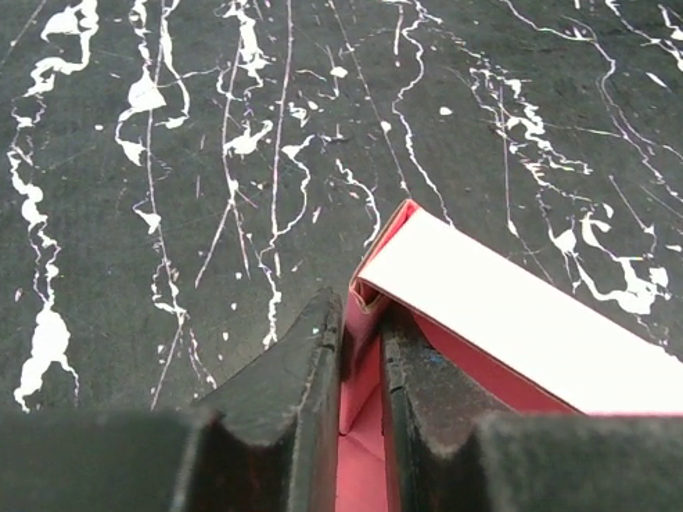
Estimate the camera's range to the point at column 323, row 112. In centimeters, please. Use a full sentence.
Relative to the camera, the point at column 323, row 112 sits at a depth of 24.1 cm.

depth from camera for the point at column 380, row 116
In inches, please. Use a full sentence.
From where the picture was taken, the point at column 380, row 116 is about 9.5 in away.

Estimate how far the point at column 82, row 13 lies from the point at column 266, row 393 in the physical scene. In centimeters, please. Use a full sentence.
From the point at column 266, row 393 to the point at column 82, row 13 it is 24.7 cm.

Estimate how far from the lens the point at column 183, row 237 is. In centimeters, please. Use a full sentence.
The point at column 183, row 237 appears at a camera distance of 20.7 cm.

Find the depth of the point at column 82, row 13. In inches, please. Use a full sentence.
The z-distance from the camera to the point at column 82, row 13 is 10.6 in.

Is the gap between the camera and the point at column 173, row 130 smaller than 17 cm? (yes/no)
no

